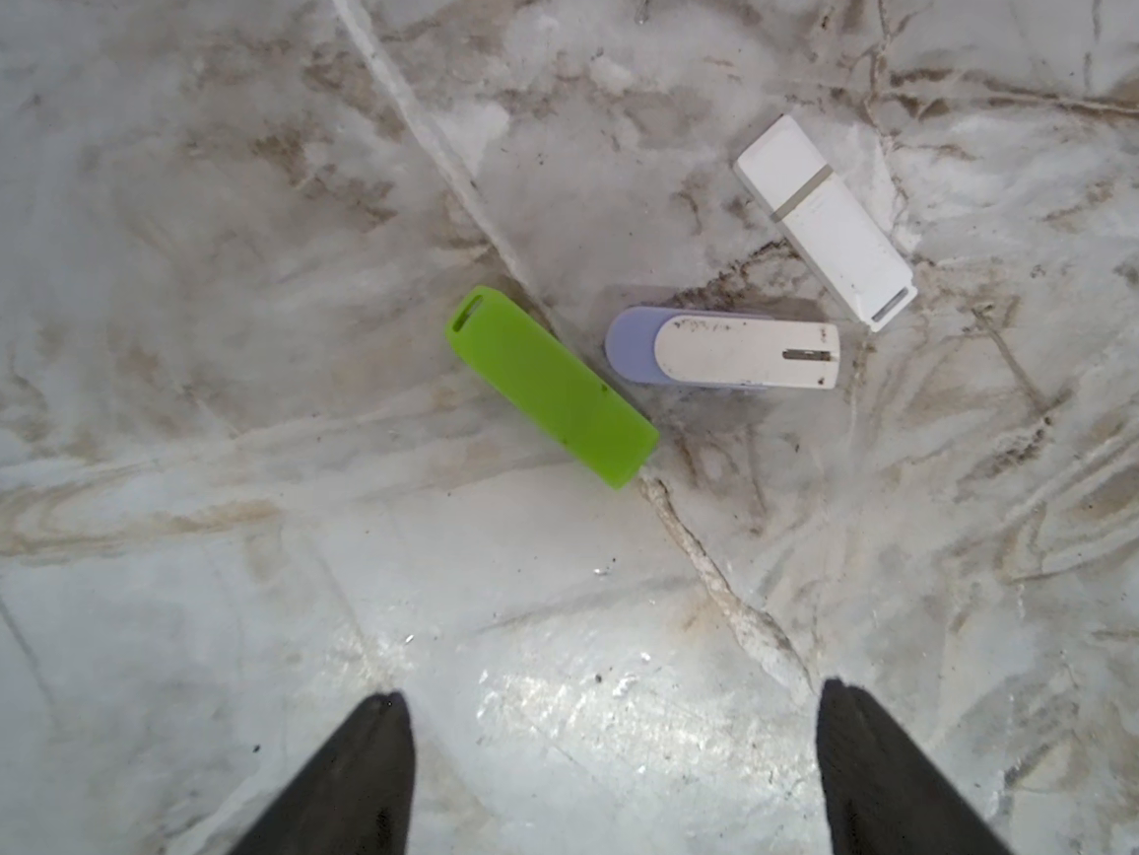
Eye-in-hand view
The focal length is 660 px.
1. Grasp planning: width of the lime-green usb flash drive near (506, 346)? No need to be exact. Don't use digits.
Two centimetres.
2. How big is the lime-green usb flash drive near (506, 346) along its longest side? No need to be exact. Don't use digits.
Six centimetres.
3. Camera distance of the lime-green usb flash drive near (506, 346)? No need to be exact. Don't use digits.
Sixteen centimetres.
